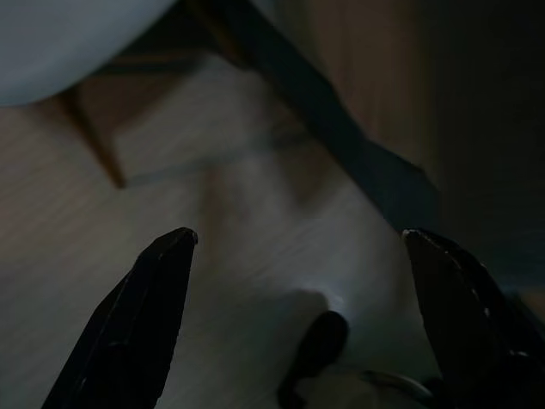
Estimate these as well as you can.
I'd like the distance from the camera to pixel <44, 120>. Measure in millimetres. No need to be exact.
812 millimetres, roughly.
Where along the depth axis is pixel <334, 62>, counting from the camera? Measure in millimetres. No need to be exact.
Depth: 402 millimetres.
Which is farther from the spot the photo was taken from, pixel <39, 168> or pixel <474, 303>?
Pixel <39, 168> is further.
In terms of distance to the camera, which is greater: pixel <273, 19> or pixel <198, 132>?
Pixel <198, 132> is further.
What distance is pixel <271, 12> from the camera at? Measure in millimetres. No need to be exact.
It's about 446 millimetres away.
